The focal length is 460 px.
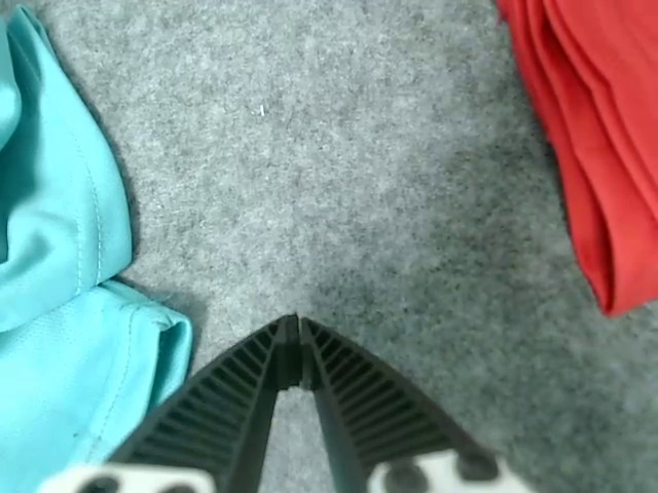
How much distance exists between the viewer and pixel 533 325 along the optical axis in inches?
5.37

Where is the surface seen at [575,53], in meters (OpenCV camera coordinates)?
(0.071, -0.056, 0.134)

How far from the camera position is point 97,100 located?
170 mm

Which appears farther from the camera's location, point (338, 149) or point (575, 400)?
point (338, 149)

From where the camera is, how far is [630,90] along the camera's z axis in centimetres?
12.9

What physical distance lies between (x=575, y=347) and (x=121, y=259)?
143mm

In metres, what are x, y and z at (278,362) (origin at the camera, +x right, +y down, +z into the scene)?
(-0.012, 0.027, 0.111)

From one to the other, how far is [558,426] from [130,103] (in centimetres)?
17.5

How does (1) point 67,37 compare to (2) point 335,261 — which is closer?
(2) point 335,261

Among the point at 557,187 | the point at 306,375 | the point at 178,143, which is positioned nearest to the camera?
the point at 306,375

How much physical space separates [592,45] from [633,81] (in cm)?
1.5

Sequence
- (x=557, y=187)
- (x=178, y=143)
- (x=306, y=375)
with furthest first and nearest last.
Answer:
(x=178, y=143), (x=557, y=187), (x=306, y=375)

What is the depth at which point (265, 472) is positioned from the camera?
0.140 meters

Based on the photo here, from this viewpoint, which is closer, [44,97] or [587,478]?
[587,478]

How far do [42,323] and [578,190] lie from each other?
0.169 meters

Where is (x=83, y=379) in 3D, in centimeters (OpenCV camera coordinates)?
(-7.6, 4.1, 14.5)

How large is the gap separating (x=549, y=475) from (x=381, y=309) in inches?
2.54

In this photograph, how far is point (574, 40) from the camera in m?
0.135

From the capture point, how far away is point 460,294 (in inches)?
5.55

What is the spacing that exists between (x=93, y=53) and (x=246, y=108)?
6.5 cm

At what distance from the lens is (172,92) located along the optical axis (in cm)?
16.6

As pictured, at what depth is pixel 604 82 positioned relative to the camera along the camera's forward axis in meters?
0.132

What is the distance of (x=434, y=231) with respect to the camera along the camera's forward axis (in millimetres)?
145
